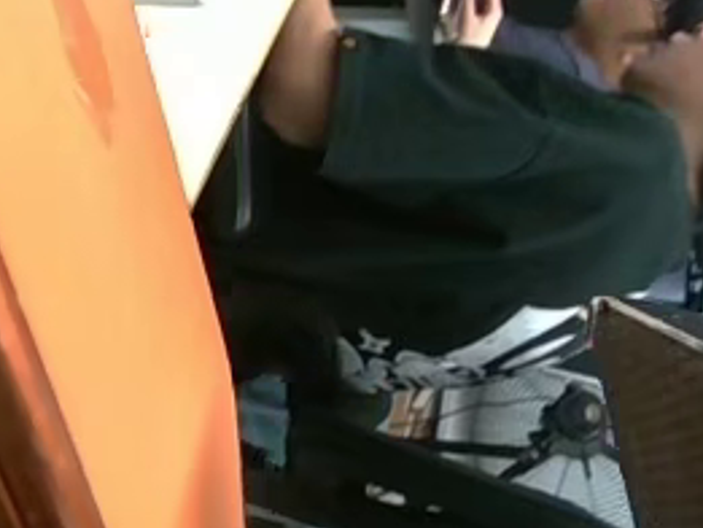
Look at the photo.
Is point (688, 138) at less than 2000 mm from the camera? yep
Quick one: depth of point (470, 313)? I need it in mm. 956 mm
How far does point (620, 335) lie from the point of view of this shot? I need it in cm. 10.5 cm
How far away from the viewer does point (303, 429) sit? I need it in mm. 955 mm
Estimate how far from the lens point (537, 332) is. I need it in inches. 38.5 in
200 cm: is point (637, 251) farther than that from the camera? nope
